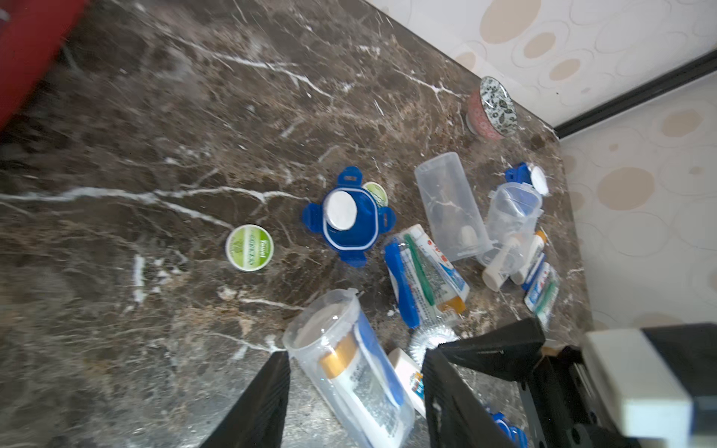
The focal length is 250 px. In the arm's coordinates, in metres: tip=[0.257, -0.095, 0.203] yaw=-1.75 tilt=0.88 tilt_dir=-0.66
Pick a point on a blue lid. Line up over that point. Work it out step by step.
Blue lid: at (349, 240)
Where the gripper would land: (263, 325)
Gap right in the picture ≈ 0.096 m
Gap up in the picture ≈ 0.093 m
Picture right, in the arm's axes = (cos(yaw), sin(yaw)) = (cos(-1.75), sin(-1.75)) = (-0.178, -0.984)
Picture up, in the arm's axes = (-sin(yaw), cos(yaw)) = (0.984, -0.178)
Move = gap right · picture right + gap up · picture up = 0.096 · (-0.178, -0.984) + 0.093 · (0.984, -0.178) = (0.074, -0.111) m
Target = tip + move = (0.257, -0.095) + (0.074, -0.111) = (0.331, -0.206) m
Length of the move = √(0.074² + (-0.111)²) = 0.133 m
Already lined up (within 0.02 m)? 0.133 ≥ 0.02, so no
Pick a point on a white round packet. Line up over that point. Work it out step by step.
White round packet: at (340, 210)
Where the gripper would land: (263, 325)
Gap right in the picture ≈ 0.077 m
Gap up in the picture ≈ 0.123 m
Picture right, in the arm's axes = (cos(yaw), sin(yaw)) = (cos(-1.75), sin(-1.75)) = (-0.178, -0.984)
Picture up, in the arm's axes = (-sin(yaw), cos(yaw)) = (0.984, -0.178)
Move = gap right · picture right + gap up · picture up = 0.077 · (-0.178, -0.984) + 0.123 · (0.984, -0.178) = (0.107, -0.098) m
Target = tip + move = (0.257, -0.095) + (0.107, -0.098) = (0.364, -0.193) m
Length of the move = √(0.107² + (-0.098)²) = 0.145 m
Already lined up (within 0.02 m)? 0.145 ≥ 0.02, so no
